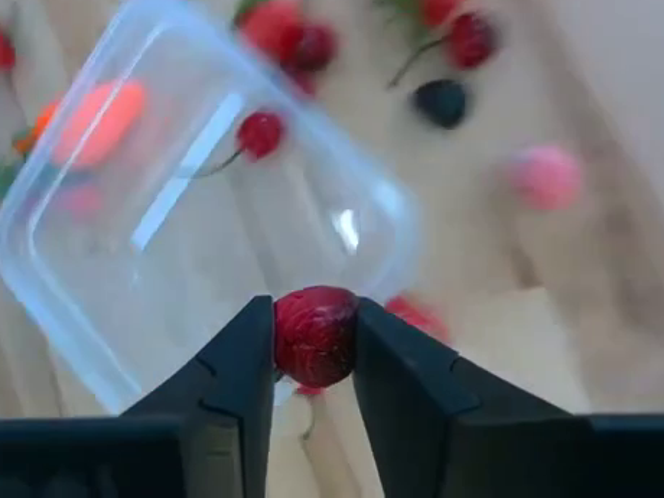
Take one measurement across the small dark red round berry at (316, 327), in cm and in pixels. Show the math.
Real size ≈ 2.0 cm
Edge pixels: (316, 286), (316, 387)
Size in pixels = 387 - 286 = 101 px
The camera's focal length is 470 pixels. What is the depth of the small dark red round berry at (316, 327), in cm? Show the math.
Depth = focal length · real size / size in pixels = 470 · 2.0 / 101 = 9.3 cm
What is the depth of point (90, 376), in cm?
31.8
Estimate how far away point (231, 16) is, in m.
0.260
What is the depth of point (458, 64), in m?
0.215
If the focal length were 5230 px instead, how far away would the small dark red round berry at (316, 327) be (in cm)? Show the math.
Depth = focal length · real size / size in pixels = 5230 · 2.0 / 101 = 103.6 cm
